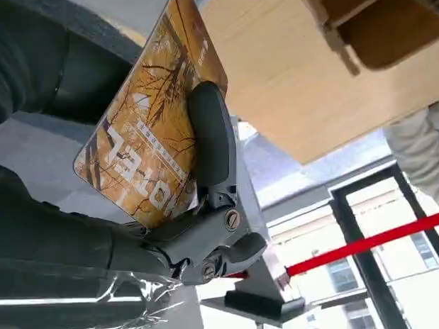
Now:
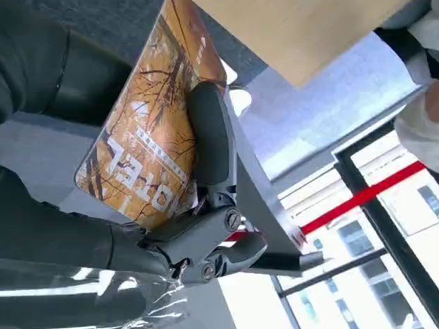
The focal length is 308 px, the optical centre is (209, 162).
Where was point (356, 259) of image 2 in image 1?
[338, 298]
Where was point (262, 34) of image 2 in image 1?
[277, 128]
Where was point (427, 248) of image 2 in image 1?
[409, 297]
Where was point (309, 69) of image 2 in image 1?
[316, 151]
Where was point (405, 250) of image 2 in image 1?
[386, 298]
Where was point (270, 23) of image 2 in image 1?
[286, 121]
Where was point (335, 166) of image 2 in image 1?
[329, 203]
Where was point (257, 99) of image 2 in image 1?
[262, 132]
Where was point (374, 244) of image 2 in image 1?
[358, 285]
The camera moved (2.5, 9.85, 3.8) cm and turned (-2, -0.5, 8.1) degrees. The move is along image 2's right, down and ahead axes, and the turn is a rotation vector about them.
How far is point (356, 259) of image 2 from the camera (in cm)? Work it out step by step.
Match in image 1: (338, 298)
Lens distortion: small
Without the rotation = (338, 298) rotated by (2, 0.5, -8.1) degrees = (356, 266)
Parallax in y = 266 − 259 = 7 px, too small to triangulate
Depth ≈ 370.8 cm
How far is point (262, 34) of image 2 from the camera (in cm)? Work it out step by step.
Match in image 1: (277, 128)
Lens distortion: small
Without the rotation = (277, 128) rotated by (2, 0.5, -8.1) degrees = (274, 108)
Parallax in y = 108 − 34 = 74 px
Pixels from centre = 108 − 162 = -54 px
Depth = (focal length × move down − pixels from centre × move ahead) ÷ parallax = (308 × 9.85 − (-54) × 3.8) ÷ 74 = (3033.8 − (-205.2)) ÷ 74 = 3239 ÷ 74 = 43.8 cm
